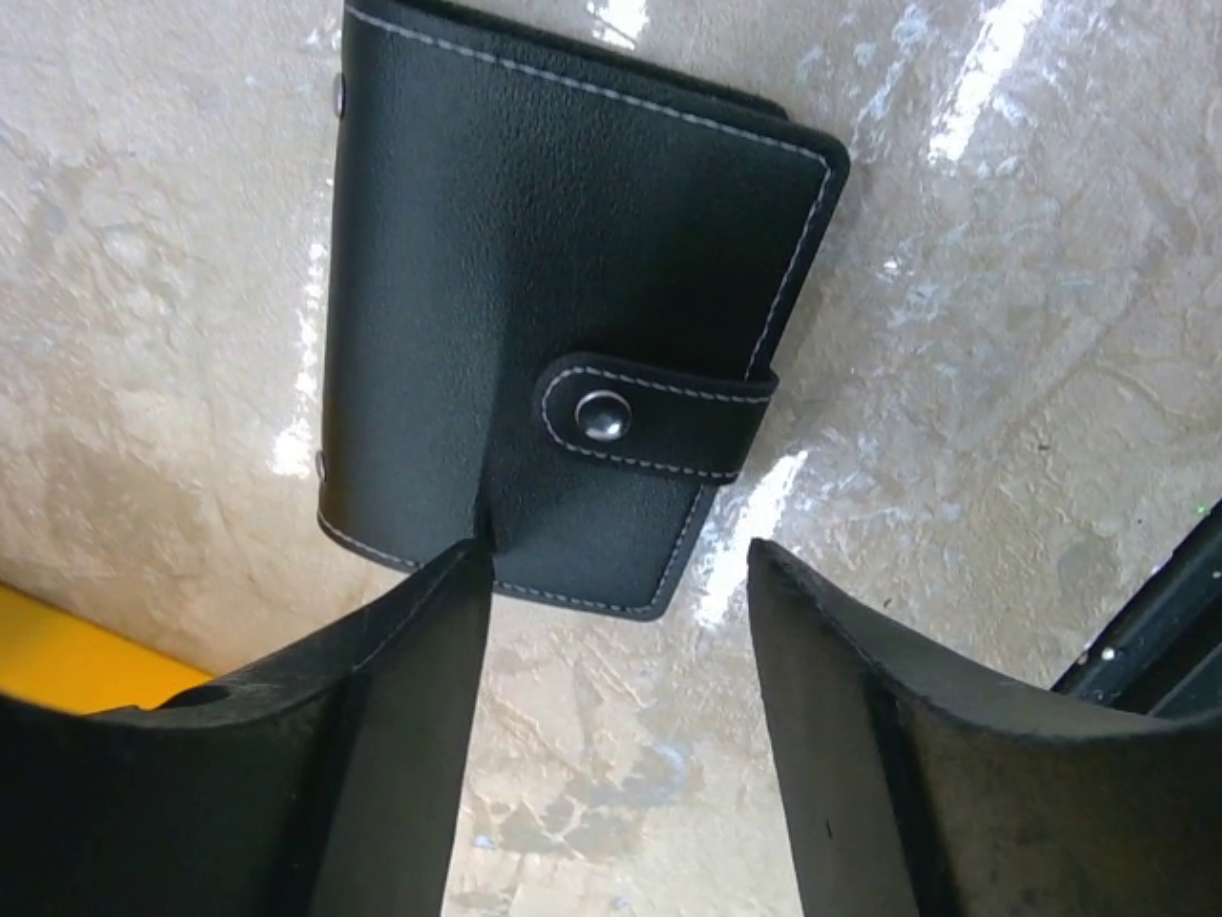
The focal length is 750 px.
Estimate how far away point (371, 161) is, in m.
0.12
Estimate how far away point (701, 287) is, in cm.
12.0
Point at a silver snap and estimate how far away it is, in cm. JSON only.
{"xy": [604, 415], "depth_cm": 12.9}
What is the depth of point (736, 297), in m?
0.12
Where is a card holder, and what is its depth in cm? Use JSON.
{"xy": [579, 230], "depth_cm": 11.6}
